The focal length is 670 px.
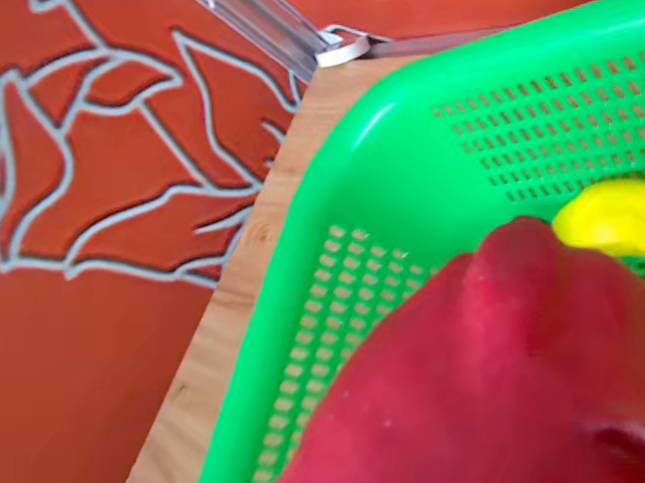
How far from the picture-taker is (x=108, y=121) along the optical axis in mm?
586

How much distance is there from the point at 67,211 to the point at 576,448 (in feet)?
1.792

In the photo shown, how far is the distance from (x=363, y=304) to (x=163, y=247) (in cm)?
30.8

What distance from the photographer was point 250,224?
1.914ft

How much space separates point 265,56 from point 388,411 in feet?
1.941

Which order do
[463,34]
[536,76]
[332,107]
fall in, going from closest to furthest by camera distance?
[536,76] < [463,34] < [332,107]

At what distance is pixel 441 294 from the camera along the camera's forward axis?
98 mm

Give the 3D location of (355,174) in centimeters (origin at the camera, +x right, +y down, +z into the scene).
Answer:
(1.9, -3.1, 34.4)

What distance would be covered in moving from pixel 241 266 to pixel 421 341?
1.584ft

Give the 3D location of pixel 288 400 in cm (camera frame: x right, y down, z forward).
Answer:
(-1.2, 6.8, 32.2)

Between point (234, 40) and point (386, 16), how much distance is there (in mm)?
151

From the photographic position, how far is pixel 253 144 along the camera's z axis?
65.0 centimetres

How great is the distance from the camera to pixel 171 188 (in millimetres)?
615

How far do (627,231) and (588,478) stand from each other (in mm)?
210

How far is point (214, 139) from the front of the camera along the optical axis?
630 millimetres

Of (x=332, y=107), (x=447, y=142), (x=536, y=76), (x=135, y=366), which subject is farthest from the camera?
(x=135, y=366)

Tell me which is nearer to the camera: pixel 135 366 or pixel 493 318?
pixel 493 318

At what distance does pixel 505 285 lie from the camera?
8.9cm

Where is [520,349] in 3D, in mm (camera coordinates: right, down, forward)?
(25, 13, 81)

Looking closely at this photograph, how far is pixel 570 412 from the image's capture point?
0.075 m

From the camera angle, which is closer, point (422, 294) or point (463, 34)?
point (422, 294)

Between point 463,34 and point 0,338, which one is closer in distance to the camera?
point 463,34

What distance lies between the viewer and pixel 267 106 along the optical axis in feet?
2.139
